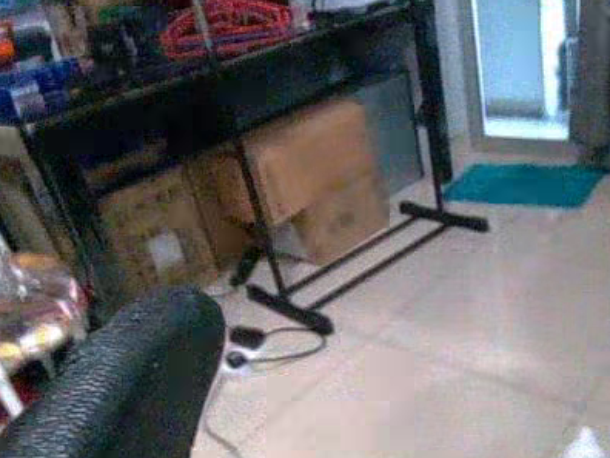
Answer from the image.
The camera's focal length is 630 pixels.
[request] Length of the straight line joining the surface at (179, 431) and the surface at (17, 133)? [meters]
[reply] about 1.373 m
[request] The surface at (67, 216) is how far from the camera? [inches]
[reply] about 54.6 in
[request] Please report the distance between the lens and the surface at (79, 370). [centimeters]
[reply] about 7.3 cm
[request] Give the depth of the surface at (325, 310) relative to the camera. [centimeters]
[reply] about 171.4 cm
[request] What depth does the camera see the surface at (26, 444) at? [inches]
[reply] about 2.5 in
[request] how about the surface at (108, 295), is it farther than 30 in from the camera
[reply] yep
